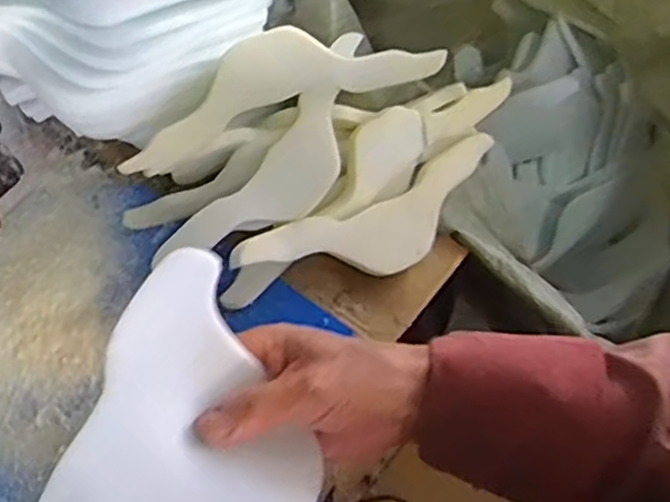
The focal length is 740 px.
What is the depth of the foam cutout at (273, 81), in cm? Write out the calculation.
Endpoints: (117, 168), (446, 54)
Physical size: about 27.6 cm
Size in the image = sqrt((446 - 117)^2 + (168 - 54)^2) = 348 px
Depth = focal length * physical size / size in the image = 740 * 27.6 / 348 = 58.7 cm
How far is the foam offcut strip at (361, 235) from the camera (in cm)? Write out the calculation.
Endpoints: (230, 266), (493, 144)
Physical size: about 24.0 cm
Size in the image = sqrt((493 - 230)^2 + (266 - 144)^2) = 290 px
Depth = focal length * physical size / size in the image = 740 * 24.0 / 290 = 61.2 cm
